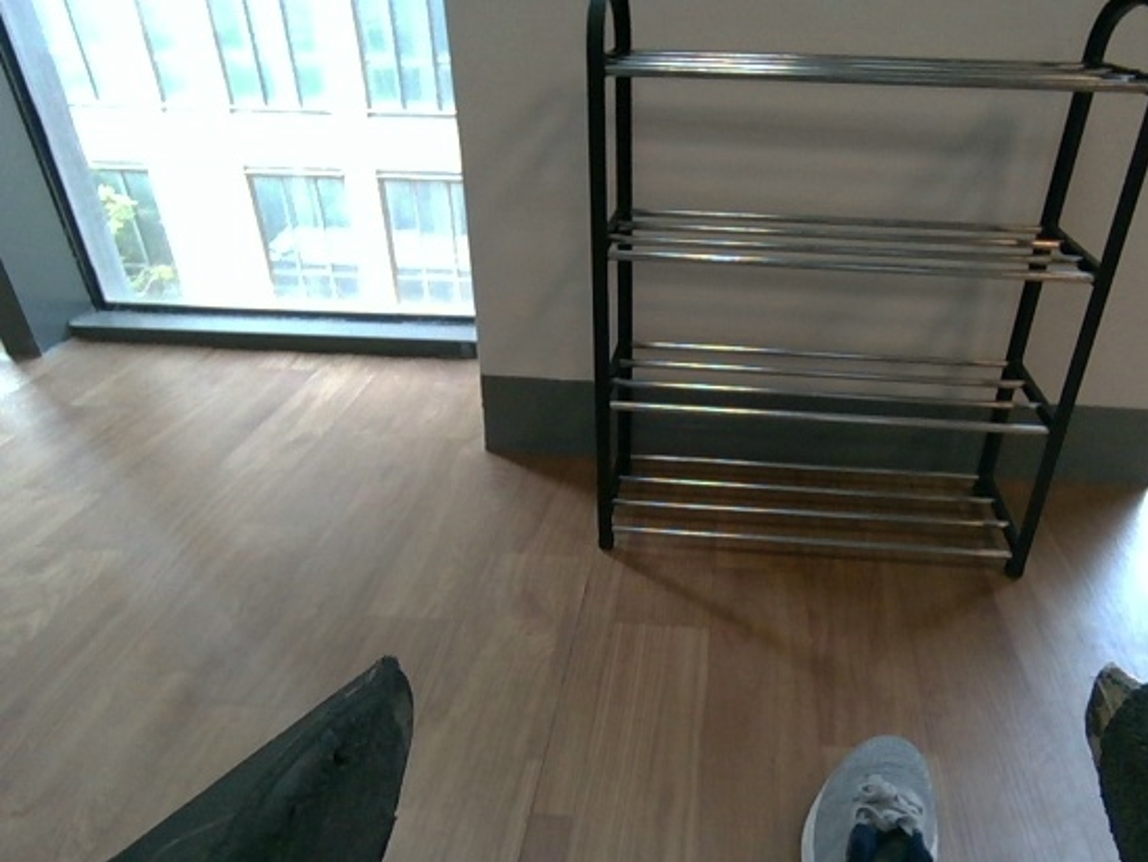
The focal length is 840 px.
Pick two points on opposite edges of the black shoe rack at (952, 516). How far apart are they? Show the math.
True size ≈ 50.0 cm
Edge pixels: (593, 288), (1109, 288)
Apparent size = 1109 − 593 = 516 px
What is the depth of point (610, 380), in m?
0.95
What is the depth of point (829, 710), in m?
0.77
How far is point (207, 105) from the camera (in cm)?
153.4
